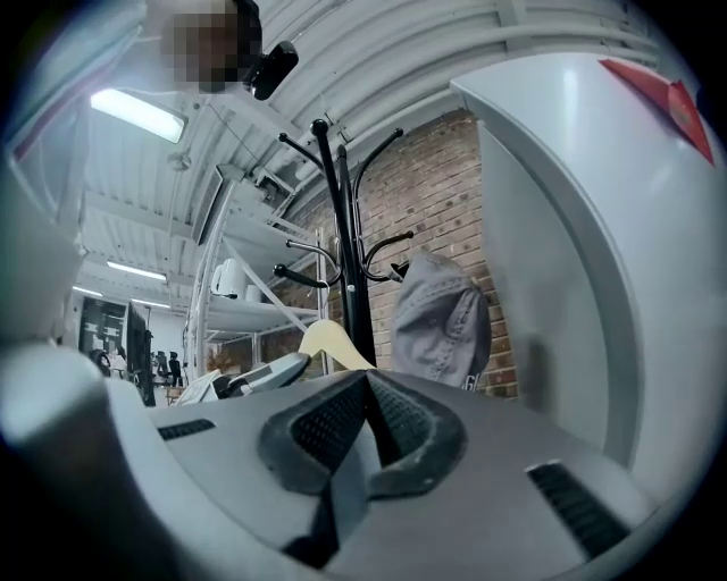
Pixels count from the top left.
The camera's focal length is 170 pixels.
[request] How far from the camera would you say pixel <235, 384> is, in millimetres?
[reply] Estimated at 165 mm.
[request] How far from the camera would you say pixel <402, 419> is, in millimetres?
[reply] Estimated at 70 mm.
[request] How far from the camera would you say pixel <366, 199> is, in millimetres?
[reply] Estimated at 1076 mm.
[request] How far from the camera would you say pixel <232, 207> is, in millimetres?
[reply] Estimated at 655 mm.
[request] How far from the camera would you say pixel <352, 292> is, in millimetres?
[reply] Estimated at 309 mm.
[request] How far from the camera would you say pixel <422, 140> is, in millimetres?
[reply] Estimated at 903 mm.
